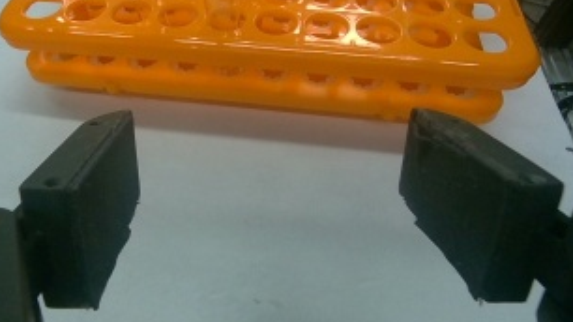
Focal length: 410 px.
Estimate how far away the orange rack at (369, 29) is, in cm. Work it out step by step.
Actual size: about 23.9 cm
Edge pixels: (11, 1), (525, 26)
Size in the image = sqrt((525 - 11)^2 + (26 - 1)^2) = 515 px
Distance from the camera = focal length * actual size / size in the image = 410 * 23.9 / 515 = 19.0 cm
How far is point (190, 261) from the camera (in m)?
0.17
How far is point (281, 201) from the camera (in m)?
0.18
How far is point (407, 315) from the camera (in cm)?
15.2
